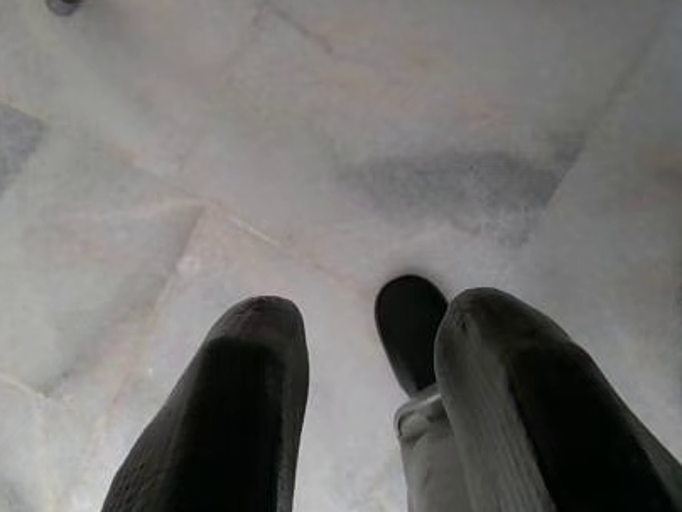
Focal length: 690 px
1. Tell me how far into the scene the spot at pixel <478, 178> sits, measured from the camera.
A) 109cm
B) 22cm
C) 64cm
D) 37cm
C
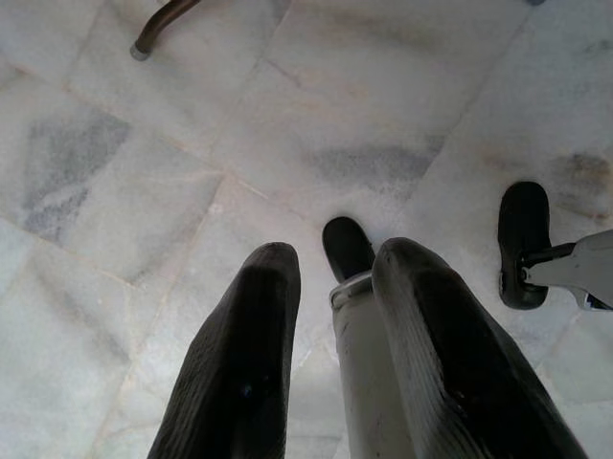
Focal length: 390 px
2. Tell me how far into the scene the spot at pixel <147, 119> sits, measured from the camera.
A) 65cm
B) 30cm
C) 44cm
A
